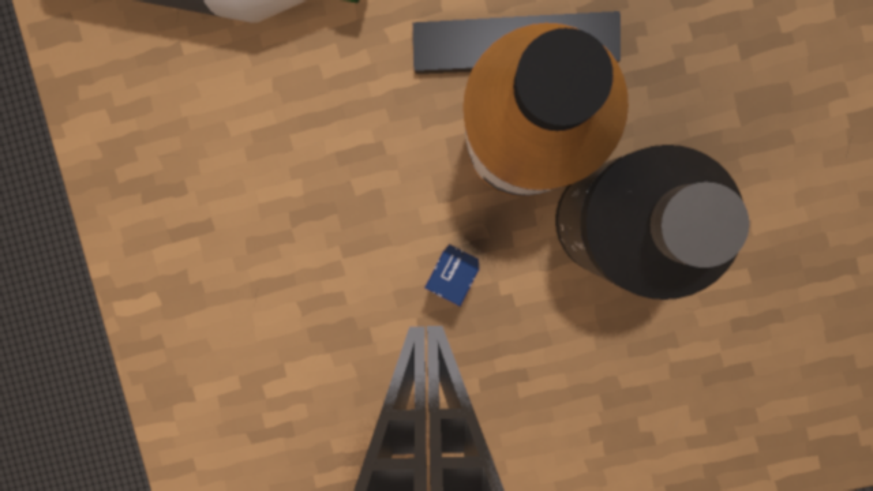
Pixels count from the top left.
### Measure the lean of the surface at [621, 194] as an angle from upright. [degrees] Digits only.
37

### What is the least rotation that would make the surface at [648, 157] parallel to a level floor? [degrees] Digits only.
53

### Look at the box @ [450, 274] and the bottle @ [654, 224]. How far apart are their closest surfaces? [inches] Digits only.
1.9

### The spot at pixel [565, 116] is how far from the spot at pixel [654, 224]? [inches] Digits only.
2.4

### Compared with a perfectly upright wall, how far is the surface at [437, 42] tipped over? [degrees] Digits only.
90

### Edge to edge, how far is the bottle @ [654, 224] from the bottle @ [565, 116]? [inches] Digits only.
0.2

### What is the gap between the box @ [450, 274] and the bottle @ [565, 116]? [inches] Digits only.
1.6

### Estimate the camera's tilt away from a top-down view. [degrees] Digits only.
5

